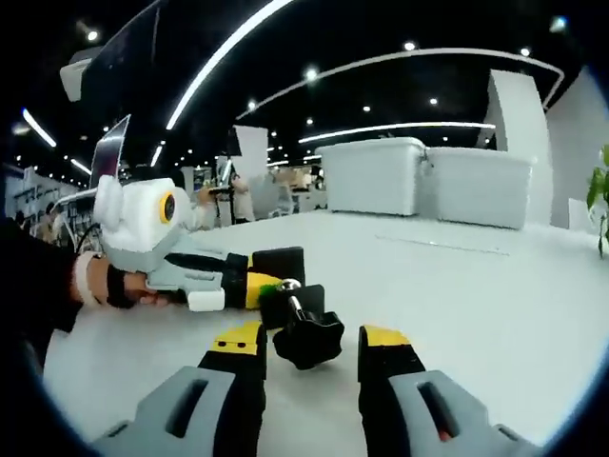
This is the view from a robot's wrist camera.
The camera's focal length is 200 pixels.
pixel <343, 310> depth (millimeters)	169
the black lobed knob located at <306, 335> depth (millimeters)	90
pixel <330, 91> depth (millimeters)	3269
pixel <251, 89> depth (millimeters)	2880
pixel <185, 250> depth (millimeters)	164
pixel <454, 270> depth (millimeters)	222
